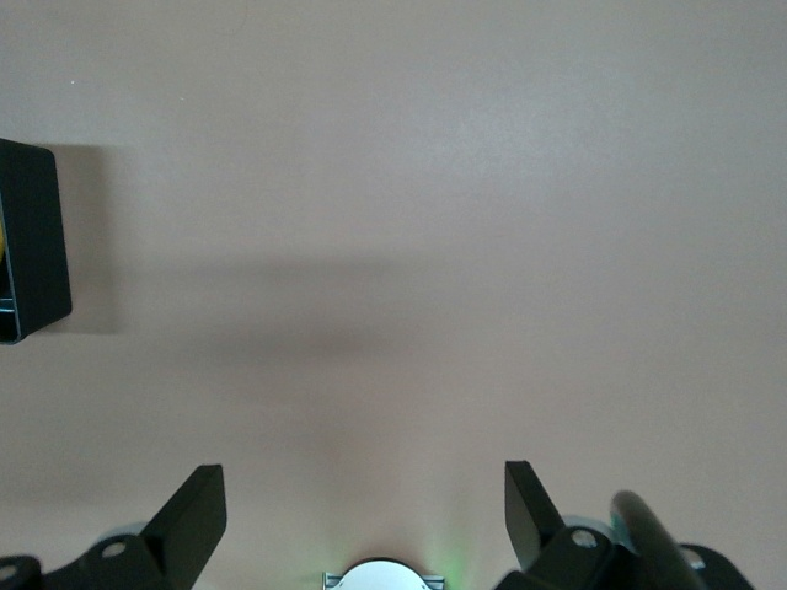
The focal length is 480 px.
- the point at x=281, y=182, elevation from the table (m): 0.000
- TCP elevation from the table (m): 0.471
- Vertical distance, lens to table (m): 0.617
